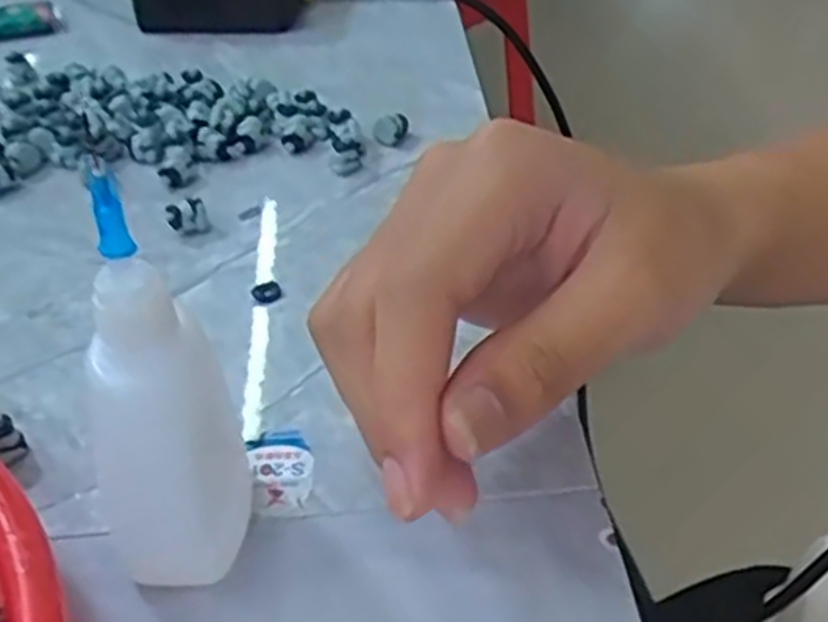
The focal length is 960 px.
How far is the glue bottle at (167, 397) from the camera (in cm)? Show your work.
Endpoints: (100, 159), (194, 586)
Real size ≈ 9.8 cm
Apparent size = √((194 - 100)² + (586 - 159)²) = 437 px
Depth = focal length · real size / apparent size = 960 · 9.8 / 437 = 21.5 cm
